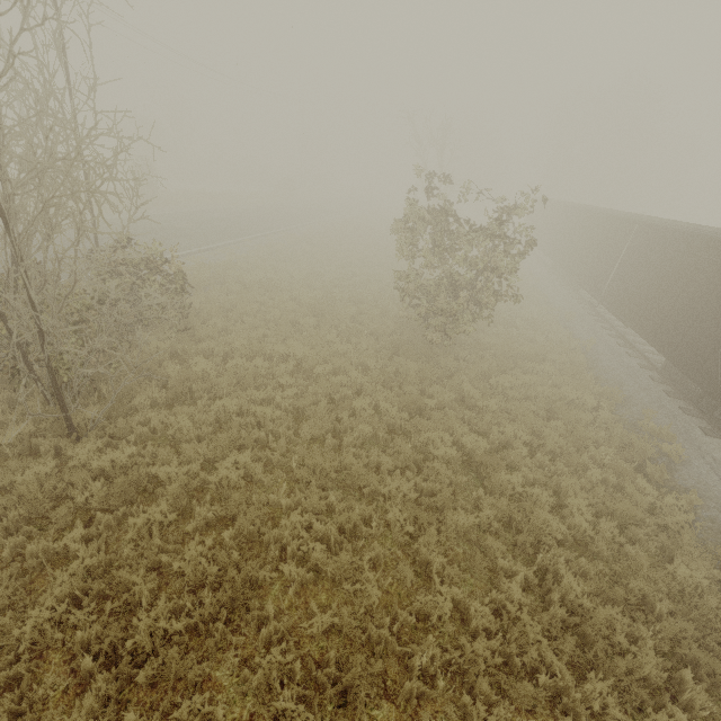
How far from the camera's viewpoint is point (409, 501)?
669 cm

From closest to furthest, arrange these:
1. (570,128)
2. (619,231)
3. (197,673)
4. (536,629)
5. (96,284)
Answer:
1. (197,673)
2. (536,629)
3. (96,284)
4. (619,231)
5. (570,128)

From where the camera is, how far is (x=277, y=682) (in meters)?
4.09

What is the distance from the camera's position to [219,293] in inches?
561

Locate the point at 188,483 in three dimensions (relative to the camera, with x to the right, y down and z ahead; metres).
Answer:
(-3.06, 2.20, 6.43)

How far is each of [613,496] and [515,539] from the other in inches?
138

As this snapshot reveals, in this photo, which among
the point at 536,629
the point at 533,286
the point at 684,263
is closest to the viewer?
the point at 536,629

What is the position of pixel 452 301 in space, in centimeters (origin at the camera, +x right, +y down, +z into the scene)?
(306, -197, 1203)

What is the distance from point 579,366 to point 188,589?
13.4 metres

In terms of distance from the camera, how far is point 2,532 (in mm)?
5207

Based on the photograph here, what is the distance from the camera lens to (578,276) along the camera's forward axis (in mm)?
20438

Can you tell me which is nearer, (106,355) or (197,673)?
(197,673)

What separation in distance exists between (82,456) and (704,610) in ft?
33.7

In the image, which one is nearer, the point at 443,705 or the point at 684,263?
the point at 443,705

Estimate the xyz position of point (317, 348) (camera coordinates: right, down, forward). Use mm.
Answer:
(-1355, -370, 11266)

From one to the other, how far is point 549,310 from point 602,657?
17.7 m

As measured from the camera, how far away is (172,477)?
6.24 m

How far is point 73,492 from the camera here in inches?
224

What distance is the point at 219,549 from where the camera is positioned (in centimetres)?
546

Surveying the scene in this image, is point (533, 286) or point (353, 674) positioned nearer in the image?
point (353, 674)

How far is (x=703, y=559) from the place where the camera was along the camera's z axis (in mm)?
6602

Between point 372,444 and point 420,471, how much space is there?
1.22 meters
